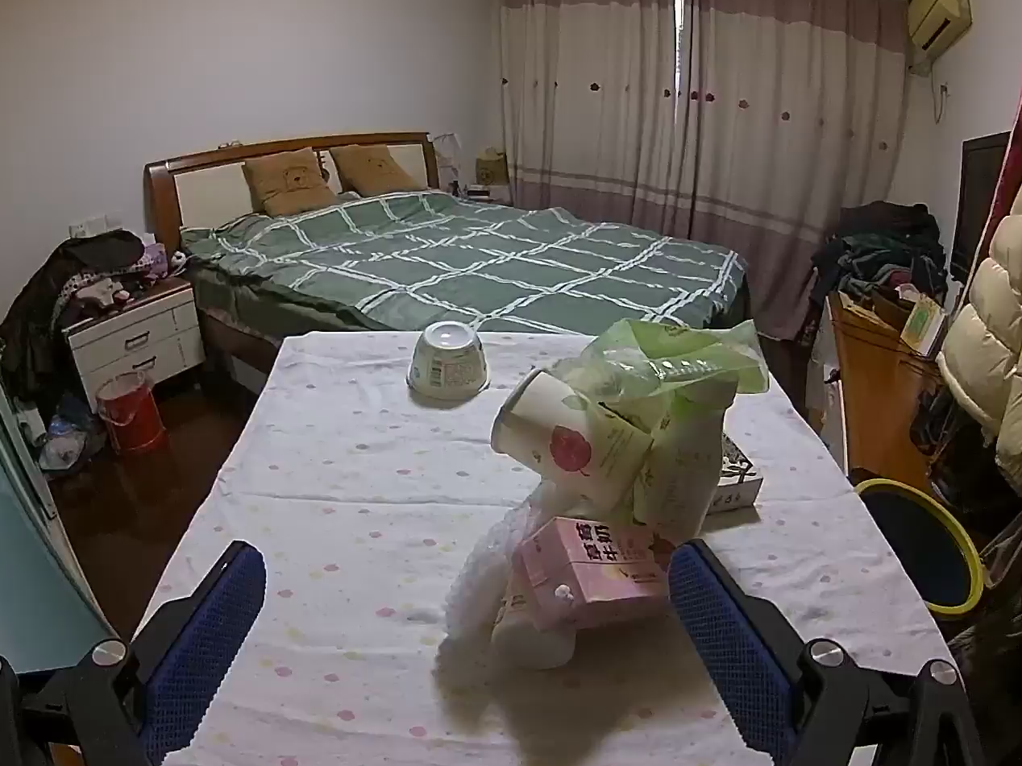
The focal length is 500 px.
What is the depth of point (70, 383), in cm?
153.9
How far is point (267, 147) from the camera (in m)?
2.19
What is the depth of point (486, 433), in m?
0.48
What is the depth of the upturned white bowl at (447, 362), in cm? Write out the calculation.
True size ≈ 8.4 cm
Edges: (409, 367), (485, 358)
Size in pixels = √((485 − 409)² + (367 − 358)²) = 77 px
Distance = focal length × true size ÷ size in pixels = 500 × 8.4 ÷ 77 = 54.5 cm
